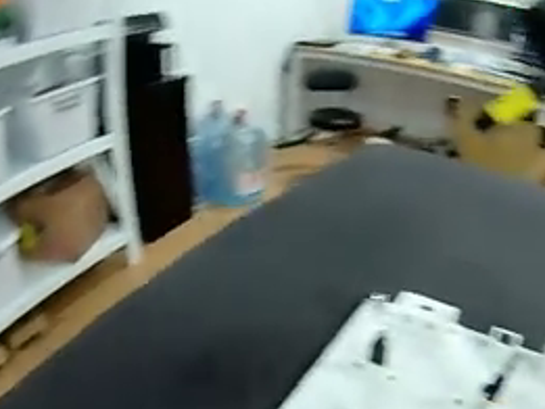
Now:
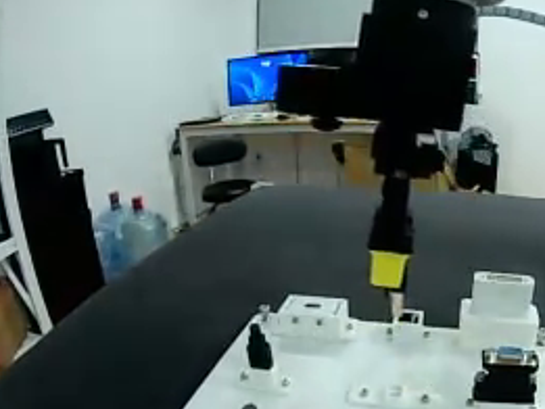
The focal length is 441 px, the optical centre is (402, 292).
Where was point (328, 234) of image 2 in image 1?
[441, 221]
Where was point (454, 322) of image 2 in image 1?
[540, 348]
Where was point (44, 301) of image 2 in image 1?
[134, 202]
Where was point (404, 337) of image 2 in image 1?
[496, 353]
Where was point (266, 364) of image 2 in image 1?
[379, 360]
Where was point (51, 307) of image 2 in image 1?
[137, 204]
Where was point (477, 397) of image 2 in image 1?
out of view
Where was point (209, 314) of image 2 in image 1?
[326, 286]
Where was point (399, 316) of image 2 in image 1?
[499, 335]
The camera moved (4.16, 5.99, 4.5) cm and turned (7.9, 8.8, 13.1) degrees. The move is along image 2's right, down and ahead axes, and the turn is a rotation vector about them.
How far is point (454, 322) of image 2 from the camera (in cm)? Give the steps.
Same point in image 1: (540, 348)
Lens distortion: too large to triangulate
Estimated depth ≈ 38.1 cm
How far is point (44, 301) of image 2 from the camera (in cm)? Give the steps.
Same point in image 1: (134, 202)
Lens distortion: too large to triangulate
Estimated depth ≈ 126.9 cm
